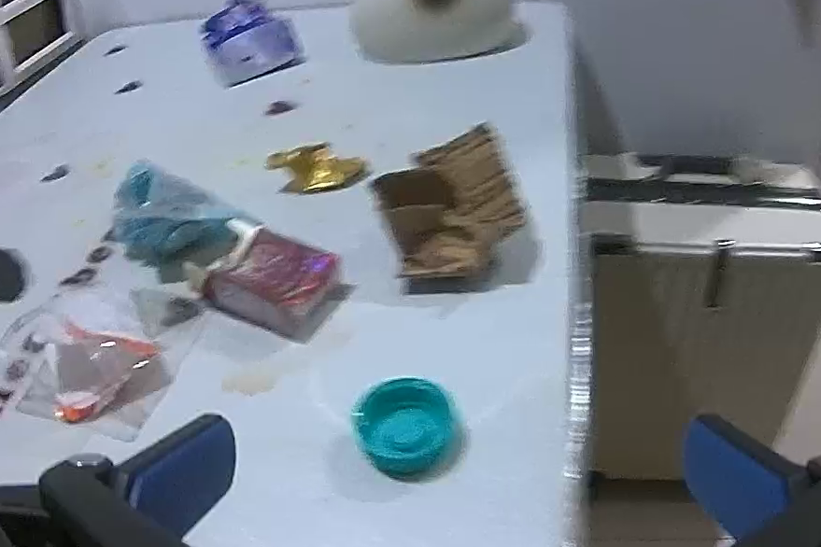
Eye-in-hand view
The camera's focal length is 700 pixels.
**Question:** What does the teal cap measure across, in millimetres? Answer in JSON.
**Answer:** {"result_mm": 49}

